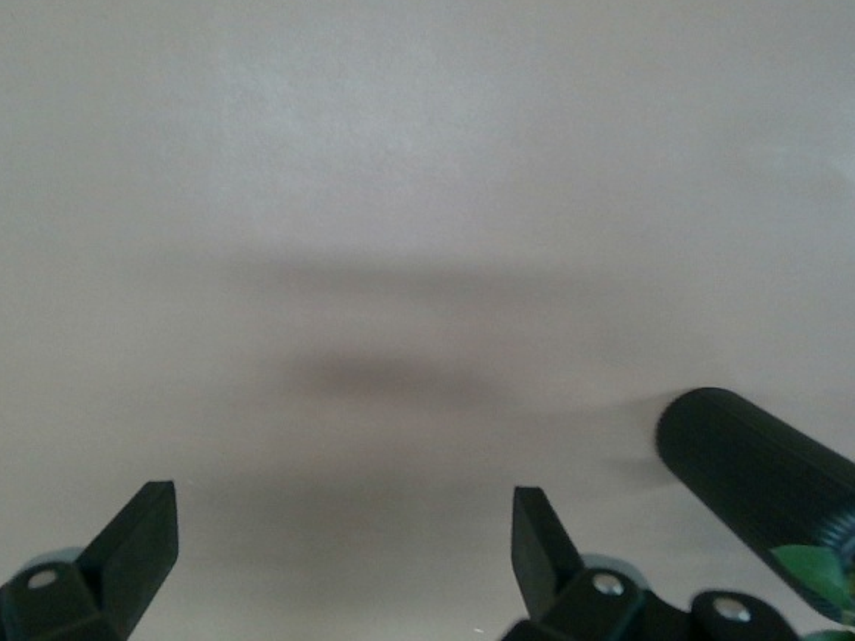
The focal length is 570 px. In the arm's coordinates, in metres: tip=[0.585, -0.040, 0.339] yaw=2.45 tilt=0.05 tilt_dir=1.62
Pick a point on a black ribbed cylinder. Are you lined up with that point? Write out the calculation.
Black ribbed cylinder: pixel (782, 489)
Spot straight below the gripper: (356, 298)
Error right in the image ≈ 0.290 m
Error up in the image ≈ -0.113 m
Image right, in the arm's axes = (cos(yaw), sin(yaw)) = (cos(2.45), sin(2.45)) = (-0.770, 0.638)
Image up, in the arm's axes = (-sin(yaw), cos(yaw)) = (-0.638, -0.770)
Move = error right × image right + error up × image up = 0.290 × (-0.770, 0.638) + (-0.113) × (-0.638, -0.770) = (-0.151, 0.272) m
Goal = tip + move = (0.585, -0.040) + (-0.151, 0.272) = (0.434, 0.232) m
Distance to move = √((-0.151)² + 0.272²) = 0.311 m
Lined up (within 0.02 m)? 0.311 ≥ 0.02, so no
